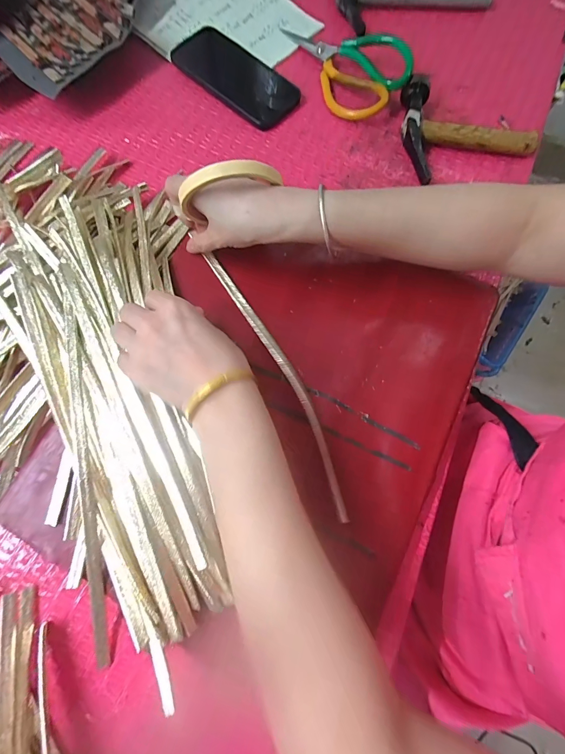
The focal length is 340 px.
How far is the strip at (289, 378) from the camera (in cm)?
29.9
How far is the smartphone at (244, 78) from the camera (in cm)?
41.7
